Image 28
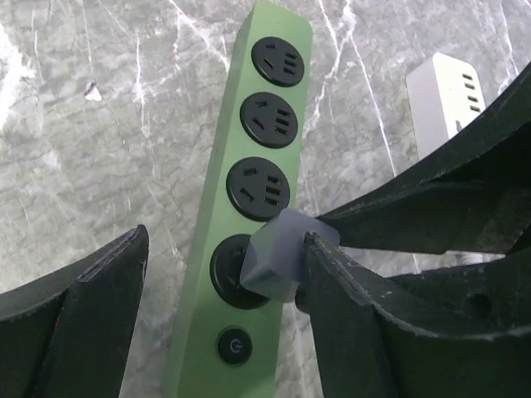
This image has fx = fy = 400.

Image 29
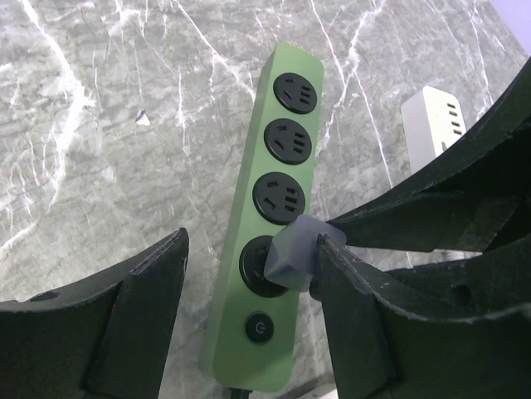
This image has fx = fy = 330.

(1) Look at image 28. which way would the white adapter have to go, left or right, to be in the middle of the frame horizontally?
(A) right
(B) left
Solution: (B)
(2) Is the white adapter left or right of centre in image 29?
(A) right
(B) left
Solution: (A)
